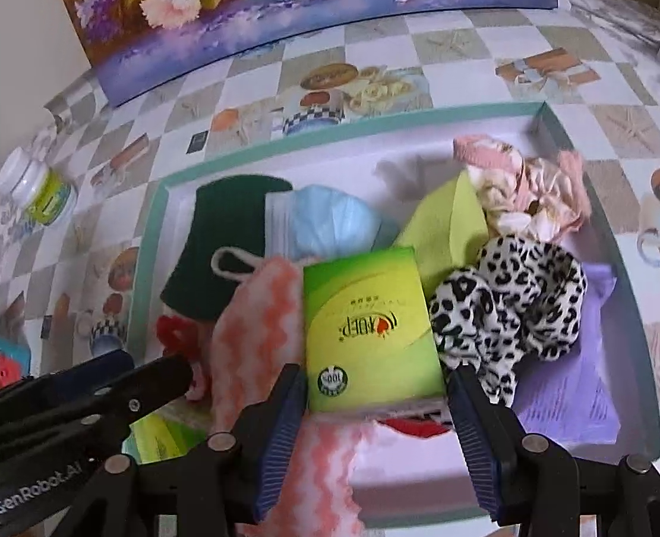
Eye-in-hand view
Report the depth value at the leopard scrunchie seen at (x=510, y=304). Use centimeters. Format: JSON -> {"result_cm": 13.7}
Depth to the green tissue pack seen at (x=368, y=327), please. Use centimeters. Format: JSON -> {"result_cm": 13.0}
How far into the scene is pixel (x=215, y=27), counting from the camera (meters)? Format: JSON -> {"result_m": 0.346}
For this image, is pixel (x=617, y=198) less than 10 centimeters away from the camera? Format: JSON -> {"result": false}
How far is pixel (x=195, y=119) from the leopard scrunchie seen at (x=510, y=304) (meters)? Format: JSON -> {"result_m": 0.336}
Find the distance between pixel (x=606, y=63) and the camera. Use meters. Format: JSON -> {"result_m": 0.234}
